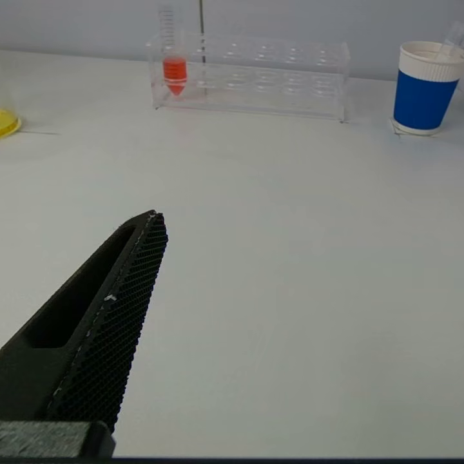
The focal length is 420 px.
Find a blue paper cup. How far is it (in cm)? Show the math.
Location: (427, 76)
Endpoints: (425, 135), (435, 42)
Size in pixels = √((435 − 425)² + (135 − 42)²) = 94 px
Physical size ≈ 11.0 cm
Distance from the camera = focal length × physical size ÷ size in pixels = 420 × 11.0 ÷ 94 = 49.1 cm
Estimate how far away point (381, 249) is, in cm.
33.4
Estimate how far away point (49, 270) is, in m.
0.291
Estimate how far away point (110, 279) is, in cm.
9.7
